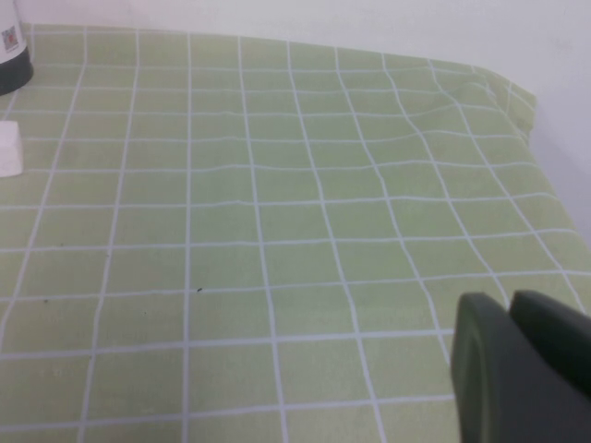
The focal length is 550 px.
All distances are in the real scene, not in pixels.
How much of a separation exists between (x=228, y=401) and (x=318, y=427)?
0.048m

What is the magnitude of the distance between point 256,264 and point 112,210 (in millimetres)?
108

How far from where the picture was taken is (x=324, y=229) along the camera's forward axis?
1.282 ft

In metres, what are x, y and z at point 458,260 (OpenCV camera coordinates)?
(0.117, 0.023, 0.382)

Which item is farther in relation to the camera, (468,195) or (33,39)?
(33,39)

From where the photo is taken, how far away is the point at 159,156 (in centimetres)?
43.1

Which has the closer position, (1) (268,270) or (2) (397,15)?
(1) (268,270)

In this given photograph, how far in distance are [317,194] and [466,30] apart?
26.5 cm

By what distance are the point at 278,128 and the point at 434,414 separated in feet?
0.894

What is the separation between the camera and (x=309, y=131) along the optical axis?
0.480 m

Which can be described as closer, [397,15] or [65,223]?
[65,223]

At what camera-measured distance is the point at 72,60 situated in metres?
0.520

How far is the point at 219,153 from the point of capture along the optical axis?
0.443 meters

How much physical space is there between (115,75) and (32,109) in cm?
8.5

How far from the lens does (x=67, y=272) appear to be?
1.110 feet

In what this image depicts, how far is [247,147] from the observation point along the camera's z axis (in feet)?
1.486

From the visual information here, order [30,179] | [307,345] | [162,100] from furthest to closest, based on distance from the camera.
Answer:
[162,100], [30,179], [307,345]

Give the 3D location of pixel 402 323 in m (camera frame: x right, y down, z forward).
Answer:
(0.069, 0.058, 0.337)

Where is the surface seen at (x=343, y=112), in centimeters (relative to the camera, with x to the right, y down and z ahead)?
(5.1, -10.6, 50.8)

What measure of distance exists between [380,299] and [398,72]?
0.971 feet

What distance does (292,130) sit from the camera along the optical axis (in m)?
0.477

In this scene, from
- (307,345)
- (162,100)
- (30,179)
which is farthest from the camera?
(162,100)

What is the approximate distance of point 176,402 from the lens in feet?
0.933
